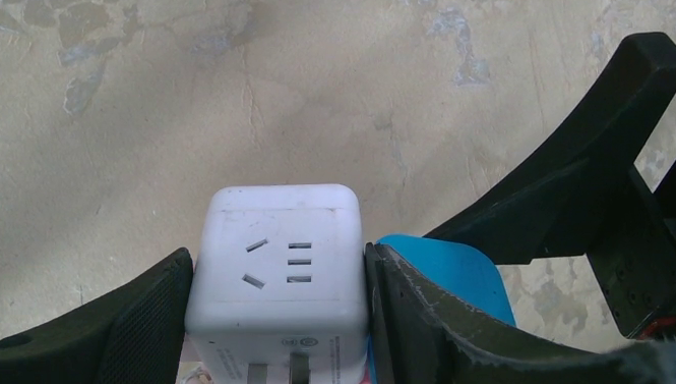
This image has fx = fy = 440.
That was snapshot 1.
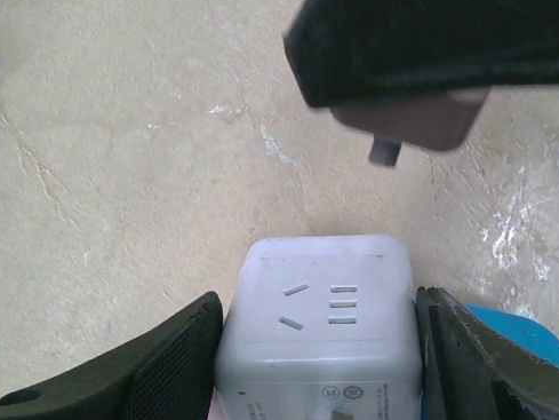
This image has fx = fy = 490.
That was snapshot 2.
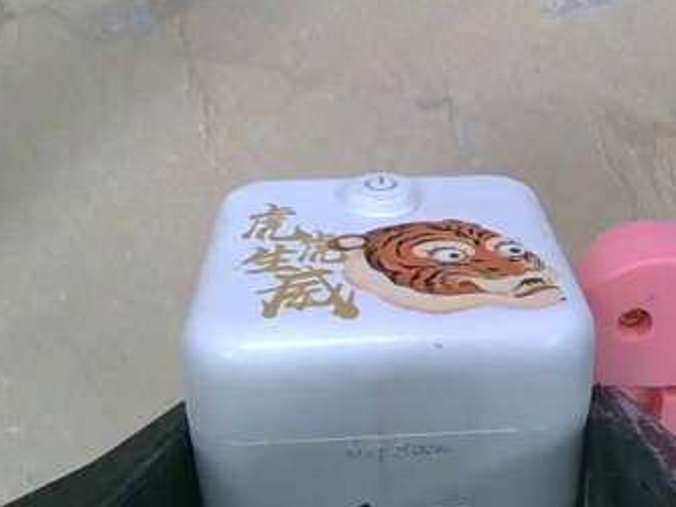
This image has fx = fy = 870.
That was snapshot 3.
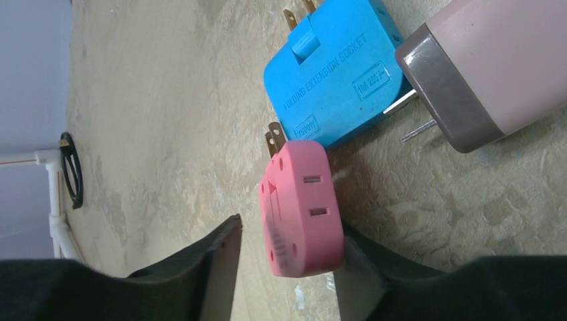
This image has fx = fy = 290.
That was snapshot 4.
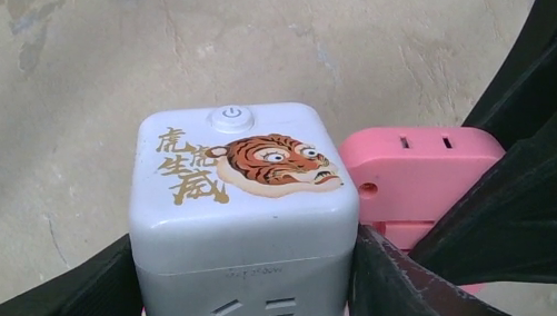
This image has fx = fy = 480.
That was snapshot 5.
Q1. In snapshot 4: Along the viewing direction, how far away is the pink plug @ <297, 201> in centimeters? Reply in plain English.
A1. Approximately 10.9 cm.

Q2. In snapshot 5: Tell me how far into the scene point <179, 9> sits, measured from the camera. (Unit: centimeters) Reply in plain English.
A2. Estimated at 31.2 cm.

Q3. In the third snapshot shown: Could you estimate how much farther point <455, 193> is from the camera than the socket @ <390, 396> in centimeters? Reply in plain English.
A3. Around 3.1 cm deeper.

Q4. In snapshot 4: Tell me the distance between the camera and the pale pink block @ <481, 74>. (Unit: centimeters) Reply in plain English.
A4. The camera is 7.8 cm from the pale pink block @ <481, 74>.

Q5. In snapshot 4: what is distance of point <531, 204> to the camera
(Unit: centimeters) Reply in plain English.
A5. It's 9.7 cm away.

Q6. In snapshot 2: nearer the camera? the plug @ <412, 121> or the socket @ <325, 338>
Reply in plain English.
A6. It's the plug.

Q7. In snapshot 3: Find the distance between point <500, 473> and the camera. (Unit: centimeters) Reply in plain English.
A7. Around 11.8 cm.

